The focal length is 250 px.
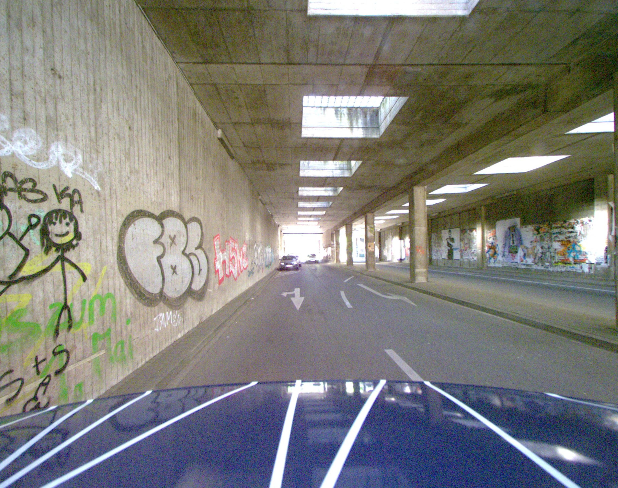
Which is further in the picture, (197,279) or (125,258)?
(197,279)

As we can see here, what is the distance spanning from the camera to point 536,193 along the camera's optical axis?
14.3 metres

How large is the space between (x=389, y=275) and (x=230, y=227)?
412 inches

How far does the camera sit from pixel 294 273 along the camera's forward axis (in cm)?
1952

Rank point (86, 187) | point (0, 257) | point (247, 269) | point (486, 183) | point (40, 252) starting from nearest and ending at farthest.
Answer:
point (0, 257) < point (40, 252) < point (86, 187) < point (247, 269) < point (486, 183)

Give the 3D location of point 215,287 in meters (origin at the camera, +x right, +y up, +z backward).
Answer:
(-2.45, -1.15, -6.33)

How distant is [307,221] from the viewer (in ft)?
87.4

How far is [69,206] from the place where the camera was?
228cm

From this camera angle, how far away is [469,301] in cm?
723

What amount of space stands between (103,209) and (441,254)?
2552 centimetres

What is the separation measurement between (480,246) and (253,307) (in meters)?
17.7

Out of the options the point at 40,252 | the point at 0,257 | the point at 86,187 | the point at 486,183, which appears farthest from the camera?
the point at 486,183

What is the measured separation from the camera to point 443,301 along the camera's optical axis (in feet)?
25.0

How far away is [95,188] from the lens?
2.61 metres

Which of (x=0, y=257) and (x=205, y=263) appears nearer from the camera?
(x=0, y=257)

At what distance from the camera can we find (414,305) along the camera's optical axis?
7479 millimetres

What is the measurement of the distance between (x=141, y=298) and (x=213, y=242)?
3176mm

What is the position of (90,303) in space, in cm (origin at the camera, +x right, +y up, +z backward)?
(-226, -61, -244)

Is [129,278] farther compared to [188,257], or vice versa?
[188,257]

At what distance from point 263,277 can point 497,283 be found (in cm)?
1230

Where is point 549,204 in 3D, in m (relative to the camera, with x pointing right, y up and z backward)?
(12.56, 2.01, -13.80)

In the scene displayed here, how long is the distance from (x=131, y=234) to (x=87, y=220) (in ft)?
2.17

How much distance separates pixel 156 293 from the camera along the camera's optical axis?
3.62 m
